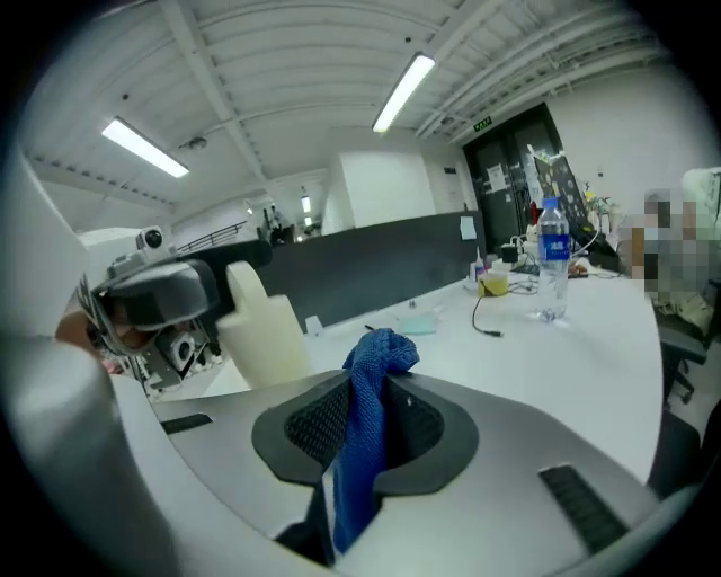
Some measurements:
Are the camera and the blue cloth at 376,351 separated by more than 4cm? True or false?
true
The spot at 510,174 is it farther from camera than the spot at 295,211? True or false?
false
Who is nearer to the camera, the spot at 457,148 or the spot at 357,422?
the spot at 357,422
For the spot at 357,166 and the spot at 374,357, which is farther from the camera?
the spot at 357,166
Need depth of the spot at 507,247 from the camera. (in cm)
56cm
Based on this photo, what's the distance between the spot at 357,422 and the spot at 374,357, in cm?
4cm
How far is the spot at 357,166 to the blue cloth at 376,351, in cm?
264cm
If I drew a straight line from the spot at 510,174 to the spot at 457,148, how long would it be, in cm?
111cm
